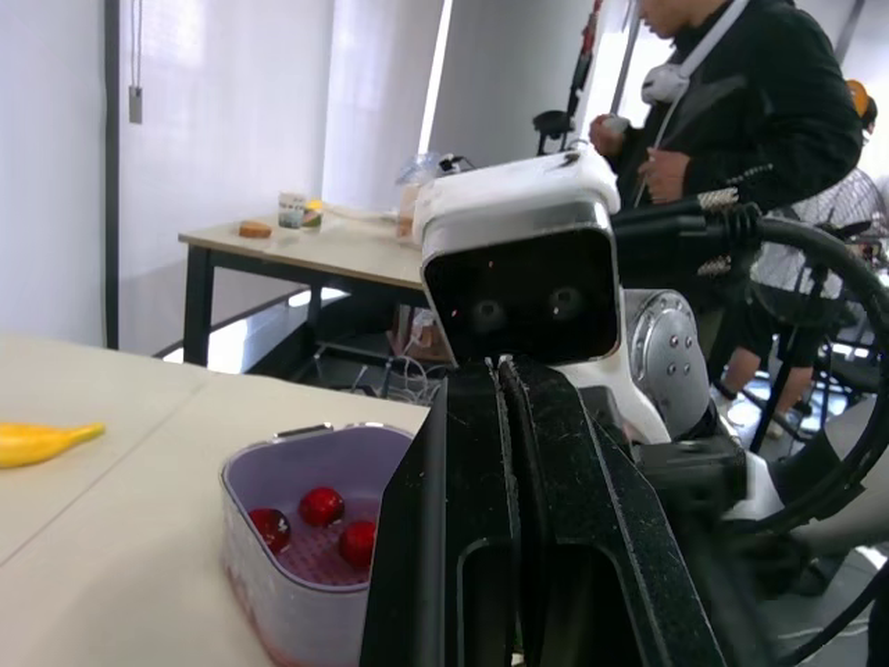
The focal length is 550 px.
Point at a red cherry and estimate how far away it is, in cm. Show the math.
Position in the image: (322, 506)
Edges: (299, 507), (343, 507)
Apparent size = 343 - 299 = 44 px
True size: about 3.2 cm
Depth = focal length * true size / apparent size = 550 * 3.2 / 44 = 40.0 cm
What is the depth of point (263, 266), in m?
1.23
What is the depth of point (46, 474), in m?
0.42
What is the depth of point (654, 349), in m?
0.24
